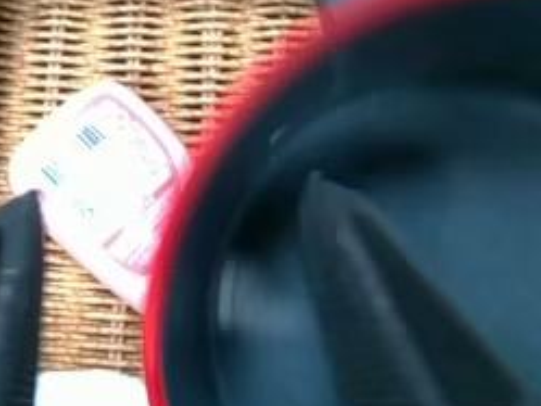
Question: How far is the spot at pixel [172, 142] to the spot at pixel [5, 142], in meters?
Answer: 0.071 meters.

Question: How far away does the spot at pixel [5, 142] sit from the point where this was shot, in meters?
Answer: 0.252 meters.

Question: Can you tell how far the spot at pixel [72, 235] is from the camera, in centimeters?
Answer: 21.6 centimeters.

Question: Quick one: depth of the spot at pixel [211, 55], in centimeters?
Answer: 27.3 centimeters.

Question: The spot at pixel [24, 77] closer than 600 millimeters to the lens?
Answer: Yes.

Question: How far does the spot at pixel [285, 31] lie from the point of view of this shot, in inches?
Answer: 11.0 inches.

